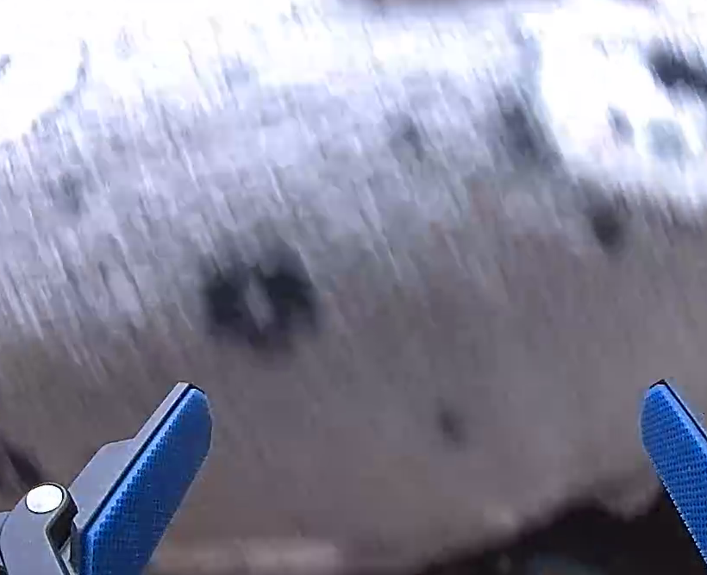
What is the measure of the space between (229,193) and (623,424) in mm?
137

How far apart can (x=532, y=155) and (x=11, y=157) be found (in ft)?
0.546

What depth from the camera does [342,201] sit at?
0.133 metres

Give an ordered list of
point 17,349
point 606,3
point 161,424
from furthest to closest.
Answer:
point 606,3 → point 17,349 → point 161,424

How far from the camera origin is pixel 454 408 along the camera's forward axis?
0.442 ft

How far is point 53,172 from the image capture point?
14.4 cm

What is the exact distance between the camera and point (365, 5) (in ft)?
0.580

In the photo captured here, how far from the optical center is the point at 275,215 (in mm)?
133

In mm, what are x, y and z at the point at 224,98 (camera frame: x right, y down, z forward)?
(-41, -56, 152)

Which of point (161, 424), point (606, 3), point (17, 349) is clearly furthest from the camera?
point (606, 3)

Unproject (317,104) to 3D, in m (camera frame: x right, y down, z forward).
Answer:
(-0.011, -0.052, 0.147)

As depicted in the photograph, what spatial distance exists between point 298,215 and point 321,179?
1.1cm

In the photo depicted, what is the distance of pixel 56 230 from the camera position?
5.33 inches

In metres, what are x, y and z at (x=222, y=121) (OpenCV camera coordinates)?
(-0.039, -0.047, 0.148)

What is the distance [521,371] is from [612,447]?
0.055 meters

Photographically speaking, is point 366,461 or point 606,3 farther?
point 606,3

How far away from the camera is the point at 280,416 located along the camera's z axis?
0.131 m

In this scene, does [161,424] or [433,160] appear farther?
[433,160]

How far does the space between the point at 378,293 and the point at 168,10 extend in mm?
155

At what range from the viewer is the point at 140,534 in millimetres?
83

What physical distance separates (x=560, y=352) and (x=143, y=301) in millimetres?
109

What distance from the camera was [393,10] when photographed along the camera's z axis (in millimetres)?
173
